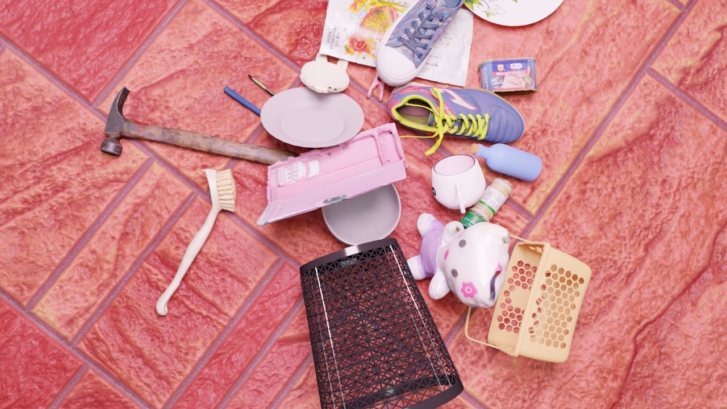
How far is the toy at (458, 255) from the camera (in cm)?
82.7
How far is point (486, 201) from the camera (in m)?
0.891
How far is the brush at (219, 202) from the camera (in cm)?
88.3
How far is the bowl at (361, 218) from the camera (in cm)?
88.9
